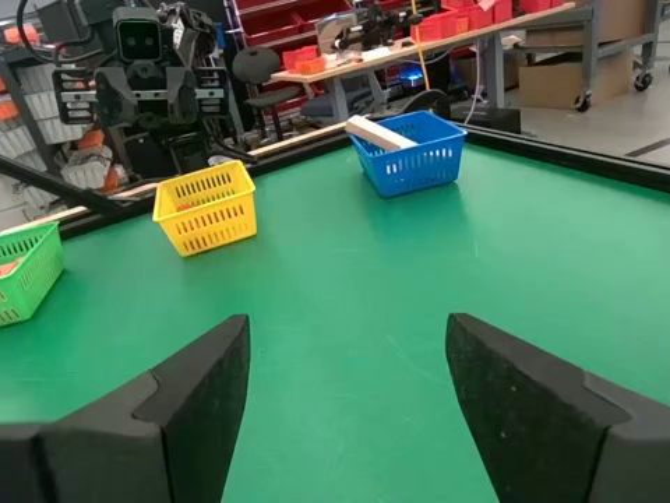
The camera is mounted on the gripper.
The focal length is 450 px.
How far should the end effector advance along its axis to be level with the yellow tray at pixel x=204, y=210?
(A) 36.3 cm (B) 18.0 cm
A

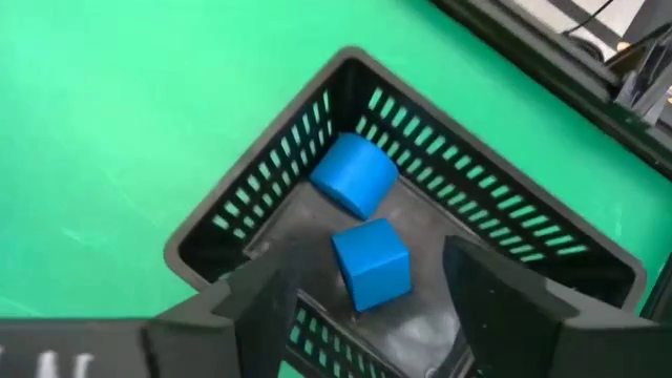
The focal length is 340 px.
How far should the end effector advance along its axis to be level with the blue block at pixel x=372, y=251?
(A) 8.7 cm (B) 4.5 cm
B

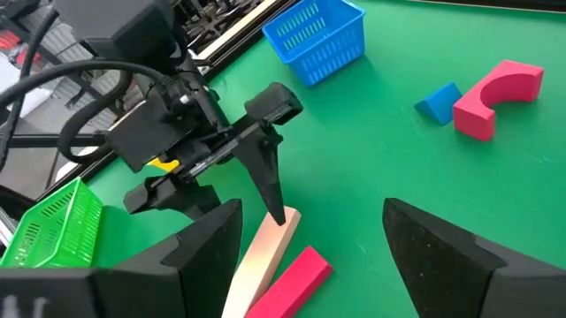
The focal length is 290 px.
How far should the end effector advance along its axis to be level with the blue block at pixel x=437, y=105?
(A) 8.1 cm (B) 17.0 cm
B

